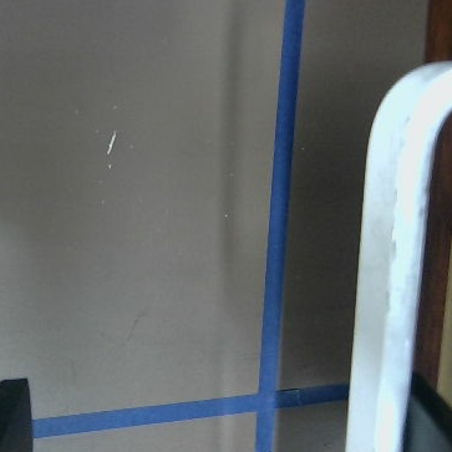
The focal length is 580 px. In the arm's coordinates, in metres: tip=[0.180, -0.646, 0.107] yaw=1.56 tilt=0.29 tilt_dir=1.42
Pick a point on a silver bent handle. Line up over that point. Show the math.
Silver bent handle: pixel (412, 111)
Spot straight below the gripper: (118, 273)
Error right in the image ≈ 0.038 m
Error up in the image ≈ 0.075 m
Image right, in the arm's axes = (cos(yaw), sin(yaw)) = (cos(1.56), sin(1.56)) = (0.011, 1.000)
Image up, in the arm's axes = (-sin(yaw), cos(yaw)) = (-1.000, 0.011)
Move = error right · image right + error up · image up = 0.038 · (0.011, 1.000) + 0.075 · (-1.000, 0.011) = (-0.075, 0.039) m
Target = tip + move = (0.180, -0.646) + (-0.075, 0.039) = (0.105, -0.607) m
Length of the move = √((-0.075)² + 0.039²) = 0.085 m
Lined up to begin with (within 0.02 m)? 0.085 ≥ 0.02, so no
